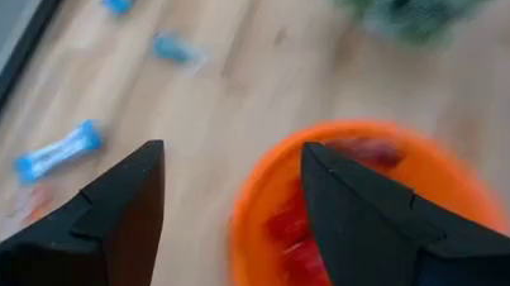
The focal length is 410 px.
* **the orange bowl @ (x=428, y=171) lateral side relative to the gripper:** Right.
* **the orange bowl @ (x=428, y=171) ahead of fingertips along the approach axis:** 14.3 cm.
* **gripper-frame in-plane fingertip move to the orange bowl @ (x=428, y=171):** 14.5 cm to the right, 9.2 cm down.
